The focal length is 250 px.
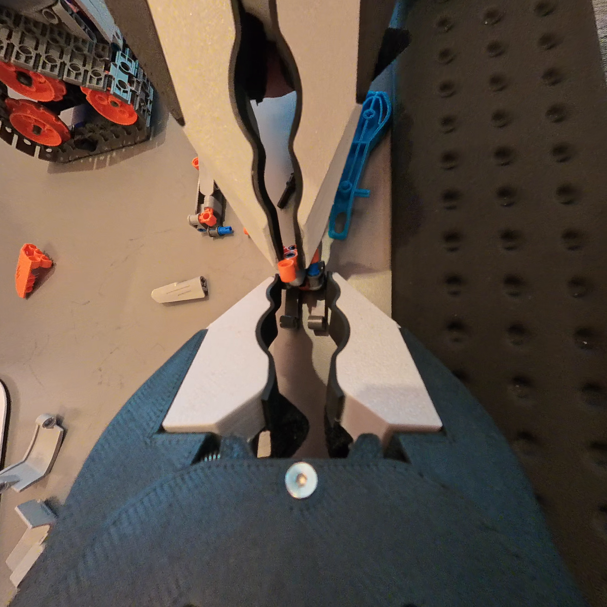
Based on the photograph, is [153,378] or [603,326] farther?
[603,326]

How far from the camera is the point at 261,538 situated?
4.2 centimetres

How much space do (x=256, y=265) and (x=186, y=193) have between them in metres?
0.087

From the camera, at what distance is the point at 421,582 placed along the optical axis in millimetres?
38

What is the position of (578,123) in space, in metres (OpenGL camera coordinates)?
(0.129, 0.085, -0.120)

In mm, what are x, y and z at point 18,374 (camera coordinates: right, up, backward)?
(-225, -56, -201)

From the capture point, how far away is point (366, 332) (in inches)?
3.61

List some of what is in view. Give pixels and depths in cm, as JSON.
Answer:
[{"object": "black studded mat", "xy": [509, 229], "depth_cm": 11.8}, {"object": "small grey connector assembly", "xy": [314, 278], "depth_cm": 13.5}, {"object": "white panel", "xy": [180, 289], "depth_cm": 17.1}, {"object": "short orange beam", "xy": [286, 271], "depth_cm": 11.4}]

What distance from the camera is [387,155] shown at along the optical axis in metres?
0.161

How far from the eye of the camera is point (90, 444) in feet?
0.570

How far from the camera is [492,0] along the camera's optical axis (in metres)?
0.140

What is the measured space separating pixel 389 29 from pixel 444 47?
7.5 centimetres

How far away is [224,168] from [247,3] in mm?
55

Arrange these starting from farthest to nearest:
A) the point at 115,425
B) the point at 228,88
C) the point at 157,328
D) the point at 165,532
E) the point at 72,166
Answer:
the point at 72,166
the point at 157,328
the point at 228,88
the point at 115,425
the point at 165,532

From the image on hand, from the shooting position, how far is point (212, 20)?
77 millimetres

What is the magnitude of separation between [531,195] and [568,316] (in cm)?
5.7

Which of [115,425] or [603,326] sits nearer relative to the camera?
[115,425]

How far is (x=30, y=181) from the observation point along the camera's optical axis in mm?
243
